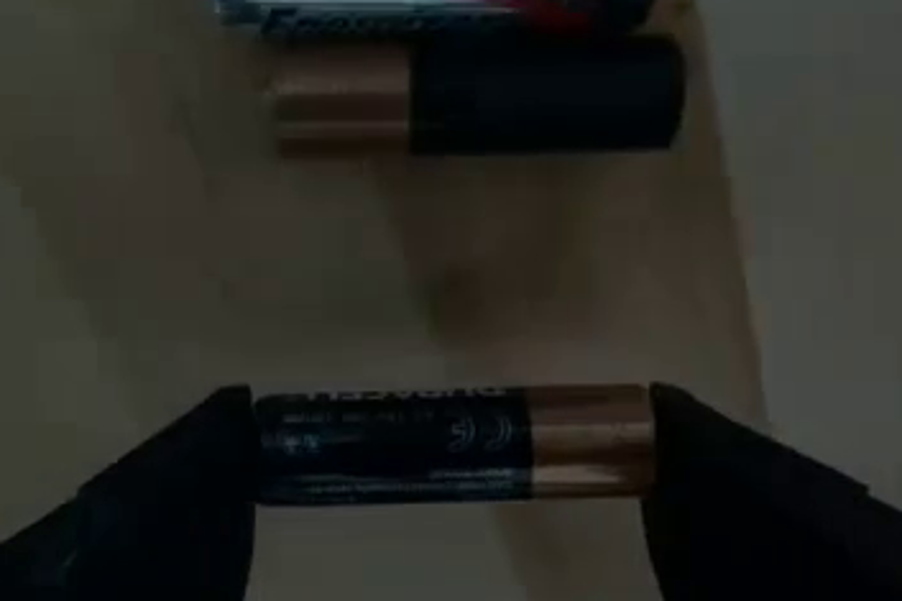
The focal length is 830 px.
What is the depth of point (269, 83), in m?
0.097
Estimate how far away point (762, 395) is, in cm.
12.3
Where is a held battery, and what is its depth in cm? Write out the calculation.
Position in the image: (453, 446)
Endpoints: (263, 450), (656, 439)
Apparent size = √((656 - 263)² + (450 - 439)²) = 393 px
Physical size ≈ 4.4 cm
Distance = focal length · physical size / apparent size = 830 · 4.4 / 393 = 9.3 cm
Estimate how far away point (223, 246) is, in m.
0.114
